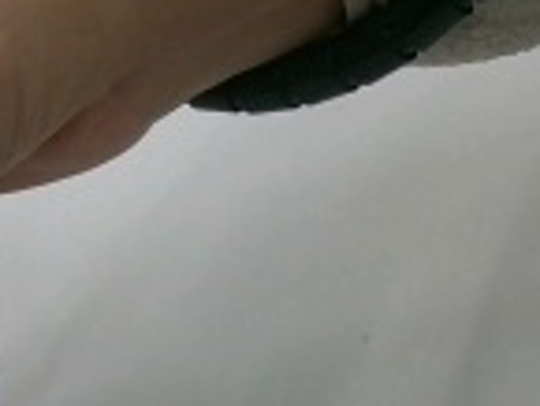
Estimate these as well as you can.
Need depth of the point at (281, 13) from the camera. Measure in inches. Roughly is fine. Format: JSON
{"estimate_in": 5}
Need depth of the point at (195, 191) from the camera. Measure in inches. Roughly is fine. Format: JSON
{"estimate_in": 12}
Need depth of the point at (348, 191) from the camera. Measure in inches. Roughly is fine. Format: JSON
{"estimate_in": 12}
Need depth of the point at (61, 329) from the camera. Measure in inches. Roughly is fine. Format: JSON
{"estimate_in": 11}
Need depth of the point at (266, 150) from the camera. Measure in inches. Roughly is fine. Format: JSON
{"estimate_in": 13}
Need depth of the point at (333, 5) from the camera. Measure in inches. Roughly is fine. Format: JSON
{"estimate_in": 6}
